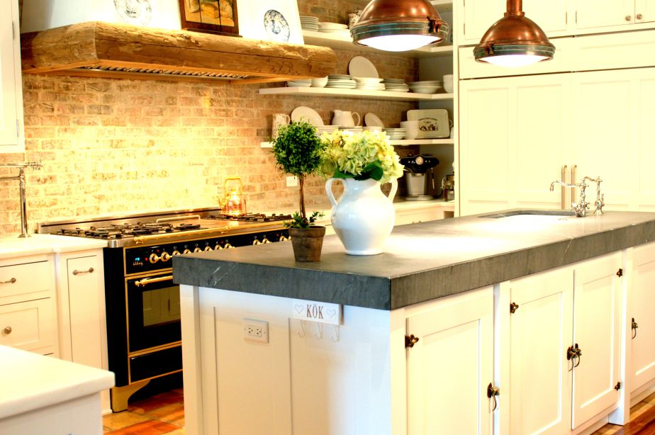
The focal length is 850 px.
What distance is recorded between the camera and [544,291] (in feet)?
10.9

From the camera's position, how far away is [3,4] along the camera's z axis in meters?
4.12

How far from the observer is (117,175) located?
16.4 ft

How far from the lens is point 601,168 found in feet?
19.0

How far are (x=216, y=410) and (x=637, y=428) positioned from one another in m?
2.09

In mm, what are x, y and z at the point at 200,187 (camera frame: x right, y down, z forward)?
(-820, -195, 5520)

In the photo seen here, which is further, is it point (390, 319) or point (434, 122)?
point (434, 122)

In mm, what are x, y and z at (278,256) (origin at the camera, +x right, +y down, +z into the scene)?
(-172, 137, 3006)

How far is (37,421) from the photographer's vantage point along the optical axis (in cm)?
162

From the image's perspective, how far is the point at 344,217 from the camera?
9.53 feet

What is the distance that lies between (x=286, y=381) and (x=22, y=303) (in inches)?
67.7

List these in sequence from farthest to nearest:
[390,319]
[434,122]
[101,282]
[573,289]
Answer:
[434,122], [101,282], [573,289], [390,319]

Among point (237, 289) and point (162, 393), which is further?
point (162, 393)

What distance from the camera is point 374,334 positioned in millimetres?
2565

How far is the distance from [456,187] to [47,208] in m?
3.12

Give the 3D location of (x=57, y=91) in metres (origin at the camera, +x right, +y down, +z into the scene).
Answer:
(-1.48, -0.69, 4.70)

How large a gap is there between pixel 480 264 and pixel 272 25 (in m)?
2.85

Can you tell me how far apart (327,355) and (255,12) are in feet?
9.83

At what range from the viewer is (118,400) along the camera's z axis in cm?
436

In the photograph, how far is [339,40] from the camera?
6.04 m

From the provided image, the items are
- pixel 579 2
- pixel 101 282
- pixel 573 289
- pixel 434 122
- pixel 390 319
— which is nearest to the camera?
pixel 390 319

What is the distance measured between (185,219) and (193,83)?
894mm

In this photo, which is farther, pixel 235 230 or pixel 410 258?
pixel 235 230
